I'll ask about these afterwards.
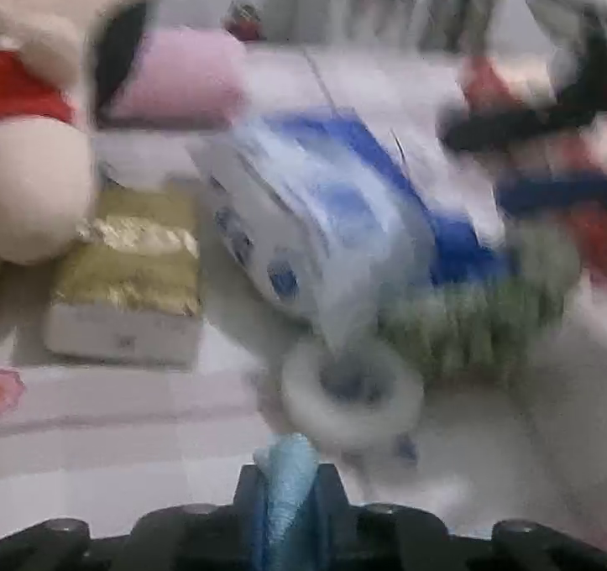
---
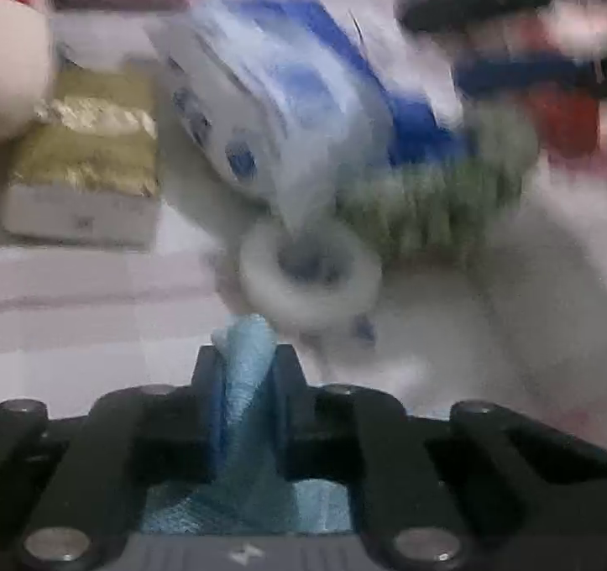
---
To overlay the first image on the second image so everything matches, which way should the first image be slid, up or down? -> up
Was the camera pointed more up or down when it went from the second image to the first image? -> up
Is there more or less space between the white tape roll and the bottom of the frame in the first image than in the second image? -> less
